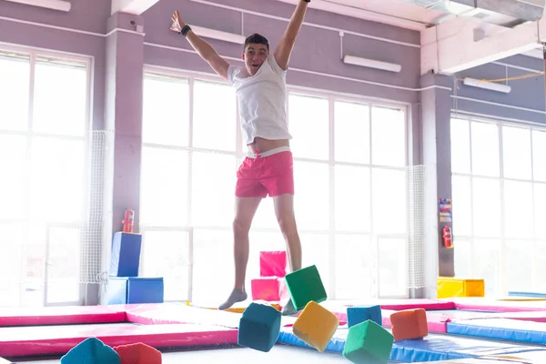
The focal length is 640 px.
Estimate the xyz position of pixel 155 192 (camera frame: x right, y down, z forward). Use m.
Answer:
(-1.76, 0.16, 9.56)

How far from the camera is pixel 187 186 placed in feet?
32.1

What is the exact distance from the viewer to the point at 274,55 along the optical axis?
3.19 meters

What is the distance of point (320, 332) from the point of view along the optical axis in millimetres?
2805

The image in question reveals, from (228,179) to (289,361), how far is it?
6.77 m

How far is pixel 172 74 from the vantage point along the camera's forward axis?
32.2 feet

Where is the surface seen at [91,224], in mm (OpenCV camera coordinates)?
(-2490, 580, 8797)

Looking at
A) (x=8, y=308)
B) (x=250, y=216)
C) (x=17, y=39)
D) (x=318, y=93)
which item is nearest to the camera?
(x=250, y=216)

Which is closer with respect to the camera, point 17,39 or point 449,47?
point 17,39

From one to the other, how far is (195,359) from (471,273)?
9992 millimetres

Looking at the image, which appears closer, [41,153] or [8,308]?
[8,308]

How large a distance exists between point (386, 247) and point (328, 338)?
9.21 meters

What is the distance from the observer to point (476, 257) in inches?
504

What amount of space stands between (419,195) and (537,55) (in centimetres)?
434

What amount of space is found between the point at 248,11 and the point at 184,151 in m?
2.55

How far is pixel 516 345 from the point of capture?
13.1 feet

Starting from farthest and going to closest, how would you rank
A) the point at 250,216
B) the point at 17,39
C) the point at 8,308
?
the point at 17,39
the point at 8,308
the point at 250,216

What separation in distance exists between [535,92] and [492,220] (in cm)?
296

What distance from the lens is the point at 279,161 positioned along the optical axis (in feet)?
10.2

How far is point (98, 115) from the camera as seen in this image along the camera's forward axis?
29.8 ft

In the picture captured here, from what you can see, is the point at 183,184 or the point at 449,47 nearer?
the point at 183,184

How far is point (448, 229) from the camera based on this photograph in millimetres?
11484

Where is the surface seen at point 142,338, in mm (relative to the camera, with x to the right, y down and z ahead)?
(-809, 973, 3975)
